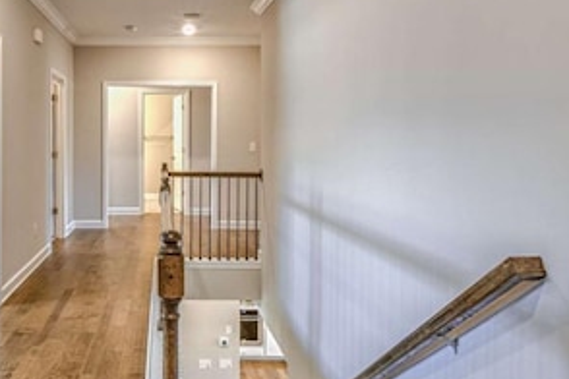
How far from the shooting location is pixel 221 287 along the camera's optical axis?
788 cm

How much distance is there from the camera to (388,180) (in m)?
3.61

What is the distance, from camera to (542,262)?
209 cm

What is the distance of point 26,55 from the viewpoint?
640 centimetres

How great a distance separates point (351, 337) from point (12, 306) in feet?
8.36

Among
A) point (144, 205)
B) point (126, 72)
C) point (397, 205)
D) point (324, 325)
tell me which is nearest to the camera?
point (397, 205)

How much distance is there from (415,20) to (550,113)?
1301 mm

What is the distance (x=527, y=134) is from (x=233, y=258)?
6023 mm

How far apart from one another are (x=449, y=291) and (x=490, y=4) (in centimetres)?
96

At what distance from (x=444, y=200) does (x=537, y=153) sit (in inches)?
28.0

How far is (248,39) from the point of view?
32.3 feet

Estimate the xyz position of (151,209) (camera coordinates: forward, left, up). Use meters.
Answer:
(12.96, 2.35, -0.36)

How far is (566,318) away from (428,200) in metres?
1.08

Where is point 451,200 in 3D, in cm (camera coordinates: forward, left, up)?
(278, -58, -5)

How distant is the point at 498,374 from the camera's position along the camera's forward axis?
93.7 inches

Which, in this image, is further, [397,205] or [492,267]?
[397,205]

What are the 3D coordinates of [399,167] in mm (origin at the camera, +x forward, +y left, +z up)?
(3442, -497, 90)

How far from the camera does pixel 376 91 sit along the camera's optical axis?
3855 millimetres

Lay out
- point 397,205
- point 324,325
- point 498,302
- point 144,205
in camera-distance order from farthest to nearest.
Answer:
point 144,205 → point 324,325 → point 397,205 → point 498,302

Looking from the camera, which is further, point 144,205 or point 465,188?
point 144,205

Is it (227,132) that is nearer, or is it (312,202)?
(312,202)

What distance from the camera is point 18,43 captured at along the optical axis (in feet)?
19.9

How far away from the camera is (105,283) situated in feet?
20.3
